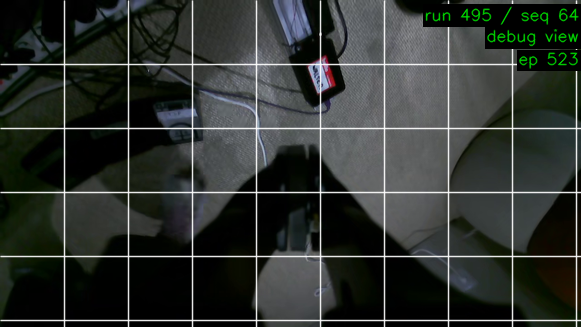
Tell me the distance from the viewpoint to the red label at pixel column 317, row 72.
About 58.8cm from the camera.
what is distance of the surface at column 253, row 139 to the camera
It's roughly 72.0cm from the lens.
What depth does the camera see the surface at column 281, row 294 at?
Approximately 126.1cm.
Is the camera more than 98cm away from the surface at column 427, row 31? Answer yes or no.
no
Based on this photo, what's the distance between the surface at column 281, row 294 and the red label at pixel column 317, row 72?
Around 111.6cm.
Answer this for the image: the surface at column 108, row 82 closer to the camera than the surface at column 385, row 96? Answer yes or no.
yes
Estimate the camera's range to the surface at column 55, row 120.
Roughly 53.2cm from the viewpoint.
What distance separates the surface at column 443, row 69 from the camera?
Around 80.2cm.
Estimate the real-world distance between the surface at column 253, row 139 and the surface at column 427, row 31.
Just about 59.5cm.
